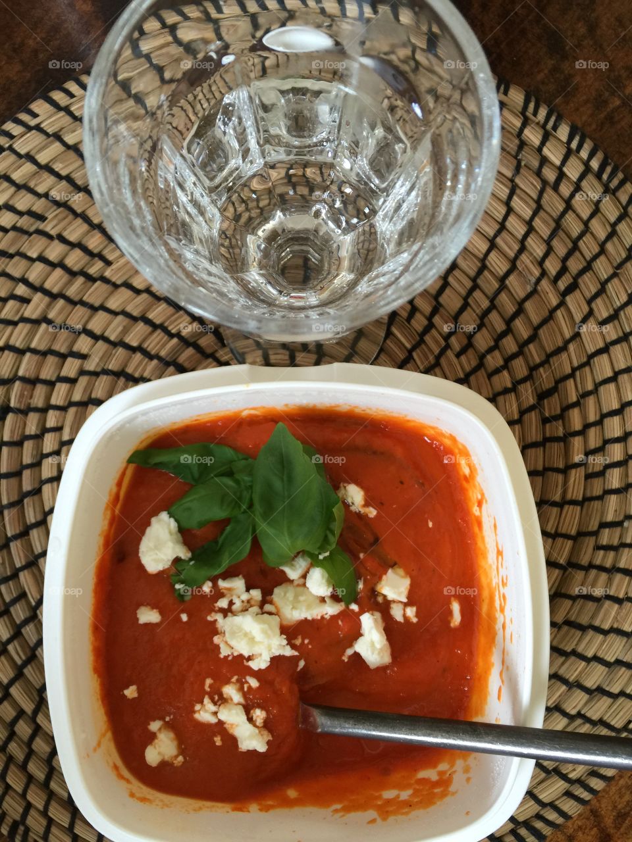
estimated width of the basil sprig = 56 mm.
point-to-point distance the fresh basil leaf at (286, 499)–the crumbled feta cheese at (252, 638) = 45 mm.
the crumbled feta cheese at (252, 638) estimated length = 23 mm.
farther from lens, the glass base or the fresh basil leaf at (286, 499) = The glass base.
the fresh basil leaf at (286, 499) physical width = 19 mm.
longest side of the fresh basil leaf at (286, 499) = 37 mm.
